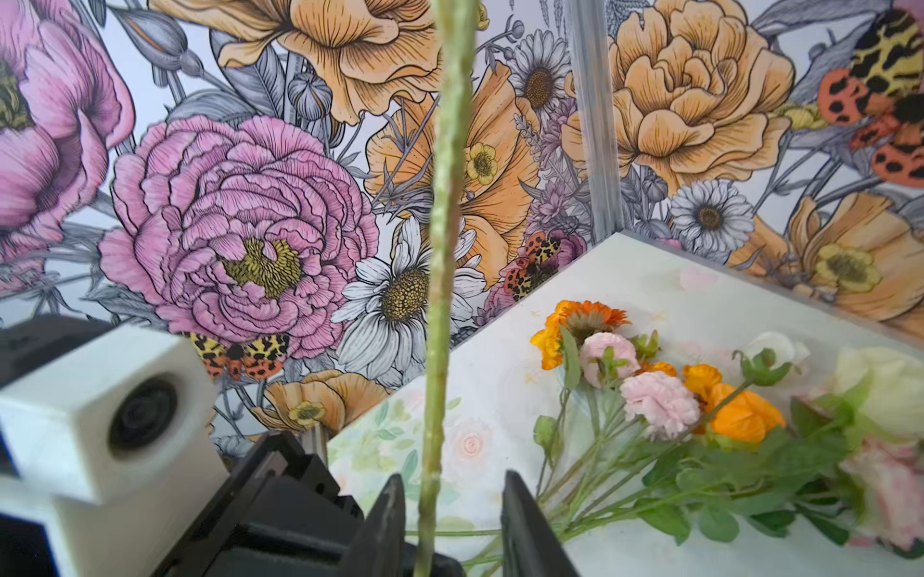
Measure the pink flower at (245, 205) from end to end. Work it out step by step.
Real size ≈ 31.4 cm
Edges: (220, 340), (263, 117)
Apparent size = sqrt((263 - 220)^2 + (340 - 117)^2) = 227 px
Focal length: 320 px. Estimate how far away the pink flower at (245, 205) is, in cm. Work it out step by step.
Depth = focal length * real size / apparent size = 320 * 31.4 / 227 = 44.3 cm
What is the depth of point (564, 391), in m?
0.468
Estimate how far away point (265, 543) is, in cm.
11.0
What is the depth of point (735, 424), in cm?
33.3
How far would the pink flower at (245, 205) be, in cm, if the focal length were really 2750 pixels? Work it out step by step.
Depth = focal length * real size / apparent size = 2750 * 31.4 / 227 = 380.4 cm
